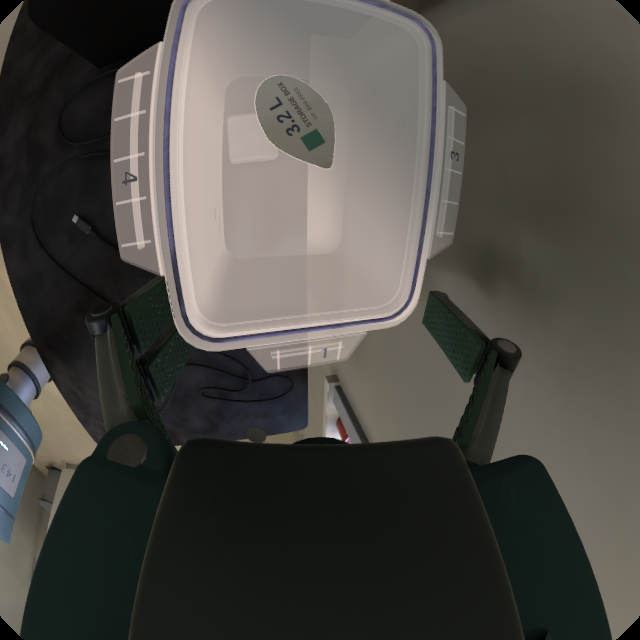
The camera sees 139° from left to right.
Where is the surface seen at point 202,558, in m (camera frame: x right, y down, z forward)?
(-0.009, 0.018, 0.013)

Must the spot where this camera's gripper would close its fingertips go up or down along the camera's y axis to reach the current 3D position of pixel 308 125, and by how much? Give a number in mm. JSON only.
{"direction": "up", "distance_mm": 89}

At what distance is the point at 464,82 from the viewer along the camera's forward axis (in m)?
0.133

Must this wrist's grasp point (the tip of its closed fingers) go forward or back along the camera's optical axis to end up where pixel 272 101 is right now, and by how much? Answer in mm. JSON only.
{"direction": "back", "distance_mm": 78}

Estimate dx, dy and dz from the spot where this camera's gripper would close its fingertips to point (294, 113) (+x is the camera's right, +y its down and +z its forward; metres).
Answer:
(-0.007, -0.093, -0.072)

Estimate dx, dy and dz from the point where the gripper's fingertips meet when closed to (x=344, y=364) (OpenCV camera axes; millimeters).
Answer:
(58, 105, 377)

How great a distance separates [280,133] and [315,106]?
2.4cm

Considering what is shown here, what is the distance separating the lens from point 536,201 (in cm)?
11.9

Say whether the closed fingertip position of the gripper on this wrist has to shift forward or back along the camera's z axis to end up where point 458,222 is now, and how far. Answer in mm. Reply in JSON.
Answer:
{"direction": "forward", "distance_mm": 22}

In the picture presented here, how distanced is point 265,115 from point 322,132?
31 mm

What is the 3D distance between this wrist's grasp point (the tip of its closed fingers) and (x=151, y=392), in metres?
0.115

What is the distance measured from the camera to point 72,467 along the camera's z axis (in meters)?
1.145

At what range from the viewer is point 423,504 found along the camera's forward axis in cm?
1.8

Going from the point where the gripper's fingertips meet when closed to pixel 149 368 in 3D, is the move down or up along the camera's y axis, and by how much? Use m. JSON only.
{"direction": "down", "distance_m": 0.036}

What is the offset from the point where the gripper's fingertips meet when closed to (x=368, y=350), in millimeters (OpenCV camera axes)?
(86, 61, 249)

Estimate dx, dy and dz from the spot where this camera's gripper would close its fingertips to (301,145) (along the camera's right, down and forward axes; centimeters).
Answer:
(-0.3, -7.8, -6.2)

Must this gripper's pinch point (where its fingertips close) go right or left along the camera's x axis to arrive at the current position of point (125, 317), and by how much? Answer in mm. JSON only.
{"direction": "left", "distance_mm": 91}

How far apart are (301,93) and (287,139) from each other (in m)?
0.028

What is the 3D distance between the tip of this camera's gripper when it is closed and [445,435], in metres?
0.208

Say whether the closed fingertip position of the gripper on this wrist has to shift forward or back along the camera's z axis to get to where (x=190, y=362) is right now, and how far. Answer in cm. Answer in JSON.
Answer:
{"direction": "forward", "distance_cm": 13.0}
